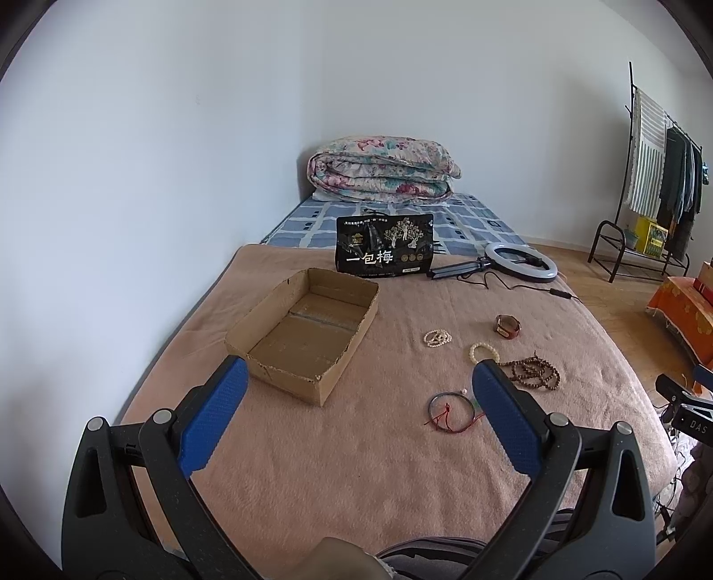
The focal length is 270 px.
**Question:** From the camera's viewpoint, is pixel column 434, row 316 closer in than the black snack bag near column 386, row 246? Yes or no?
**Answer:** Yes.

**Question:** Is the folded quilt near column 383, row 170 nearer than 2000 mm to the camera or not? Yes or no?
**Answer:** Yes.

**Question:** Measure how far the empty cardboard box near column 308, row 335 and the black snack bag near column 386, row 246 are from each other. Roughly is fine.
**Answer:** 286 mm.

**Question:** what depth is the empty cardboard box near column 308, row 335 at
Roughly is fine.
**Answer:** 468 mm.

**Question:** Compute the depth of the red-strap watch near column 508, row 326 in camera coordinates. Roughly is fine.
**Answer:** 495 mm.

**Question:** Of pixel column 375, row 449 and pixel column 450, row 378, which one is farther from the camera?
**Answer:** Pixel column 450, row 378.

